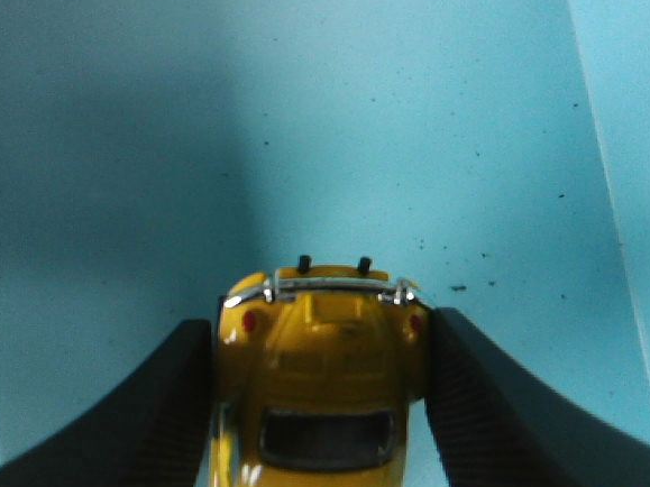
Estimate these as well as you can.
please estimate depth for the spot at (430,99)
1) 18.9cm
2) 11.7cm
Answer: 1) 18.9cm
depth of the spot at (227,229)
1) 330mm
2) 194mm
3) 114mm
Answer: 2) 194mm
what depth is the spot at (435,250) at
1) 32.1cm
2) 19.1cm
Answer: 2) 19.1cm
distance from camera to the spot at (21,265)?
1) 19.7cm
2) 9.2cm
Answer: 1) 19.7cm
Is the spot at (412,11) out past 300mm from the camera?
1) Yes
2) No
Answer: 2) No
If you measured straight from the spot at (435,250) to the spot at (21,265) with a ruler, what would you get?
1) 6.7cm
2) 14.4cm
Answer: 2) 14.4cm
